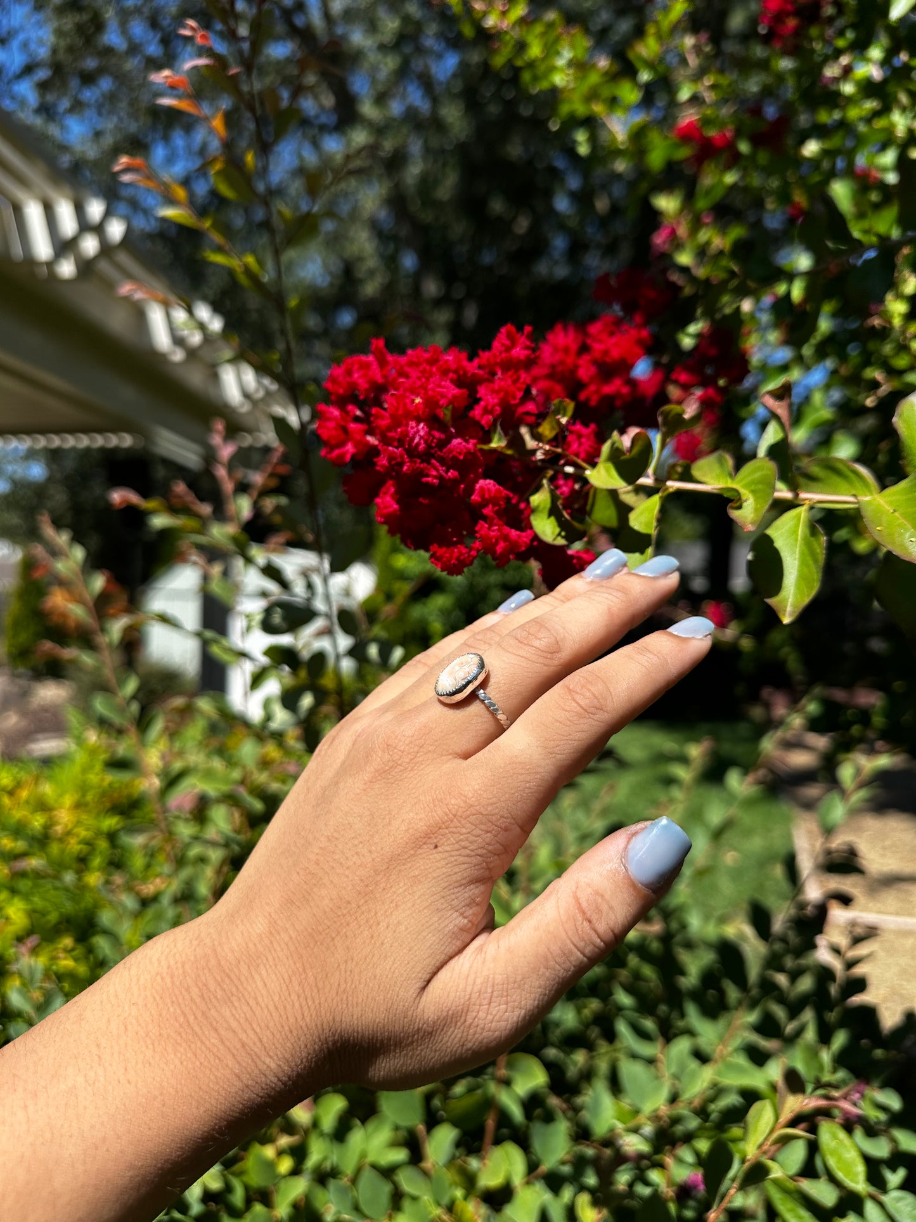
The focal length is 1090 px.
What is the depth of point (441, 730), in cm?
30.6
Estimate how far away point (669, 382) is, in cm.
44.8
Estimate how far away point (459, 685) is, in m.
0.31
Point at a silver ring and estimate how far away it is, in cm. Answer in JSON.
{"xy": [468, 683], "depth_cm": 30.9}
